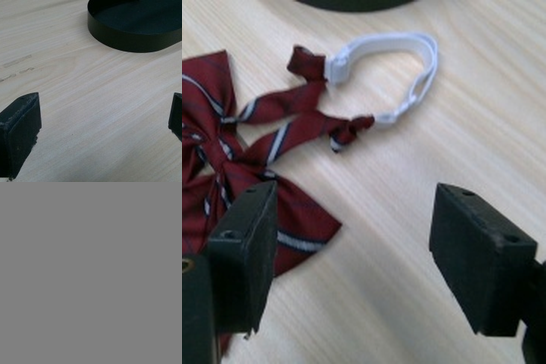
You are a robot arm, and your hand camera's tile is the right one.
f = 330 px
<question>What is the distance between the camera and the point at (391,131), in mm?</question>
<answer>178 mm, roughly.</answer>
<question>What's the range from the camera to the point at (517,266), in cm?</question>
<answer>Approximately 7 cm.</answer>
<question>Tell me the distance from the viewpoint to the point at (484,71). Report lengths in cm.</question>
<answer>19 cm.</answer>
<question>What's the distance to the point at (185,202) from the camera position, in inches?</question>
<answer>Depth: 6 in.</answer>
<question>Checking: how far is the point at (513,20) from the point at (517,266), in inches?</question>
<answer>Roughly 7 in.</answer>
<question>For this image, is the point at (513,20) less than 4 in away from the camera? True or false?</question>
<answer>False</answer>
